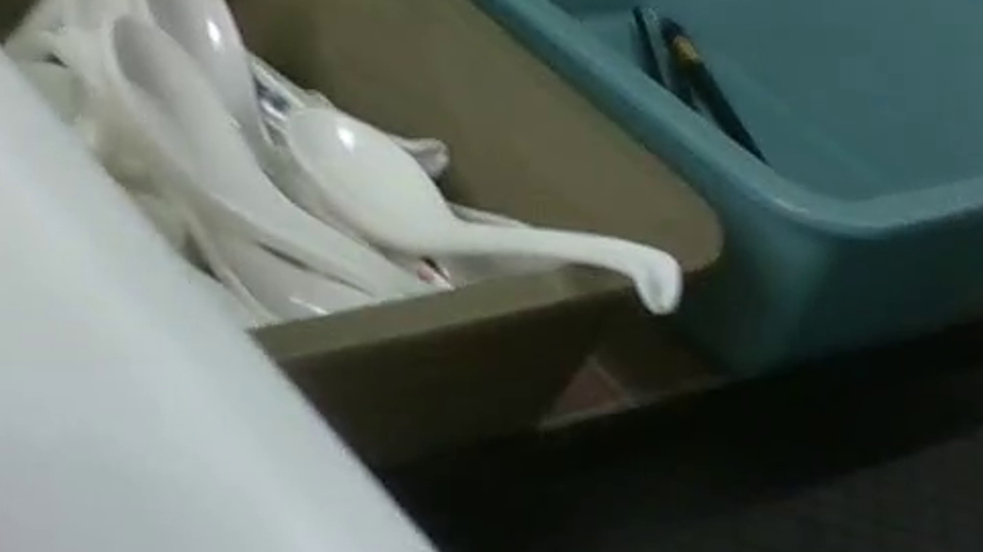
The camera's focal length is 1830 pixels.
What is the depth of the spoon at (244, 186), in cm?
53.1
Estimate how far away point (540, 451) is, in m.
0.562
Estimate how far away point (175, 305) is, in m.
0.341
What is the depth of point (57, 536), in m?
0.373
